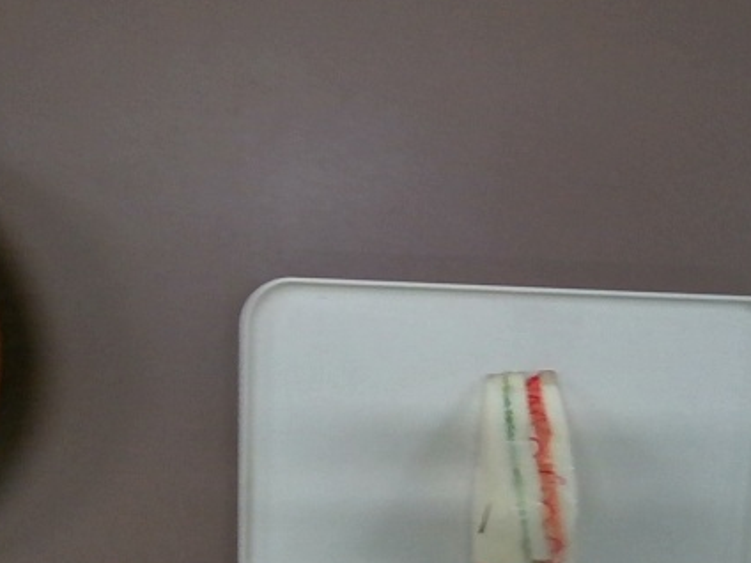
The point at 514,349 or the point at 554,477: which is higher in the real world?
It's the point at 554,477.
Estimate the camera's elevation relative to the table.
It's 47.6 cm up.
